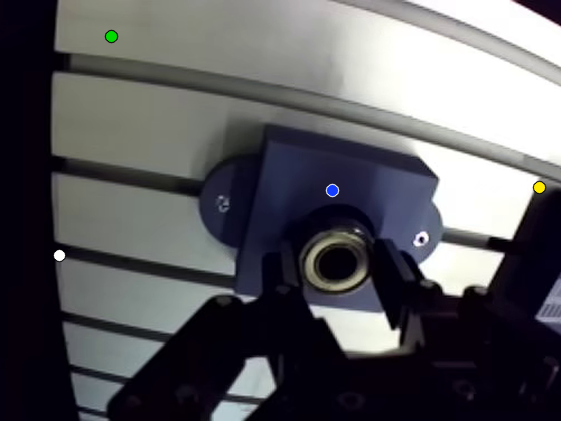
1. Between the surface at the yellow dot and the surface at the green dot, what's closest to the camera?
the surface at the green dot
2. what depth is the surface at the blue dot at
roughly 0.173 meters
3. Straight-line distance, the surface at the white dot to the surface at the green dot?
roughly 0.121 meters
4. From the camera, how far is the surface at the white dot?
roughly 0.211 meters
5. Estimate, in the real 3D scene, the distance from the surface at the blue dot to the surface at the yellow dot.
roughly 0.129 meters
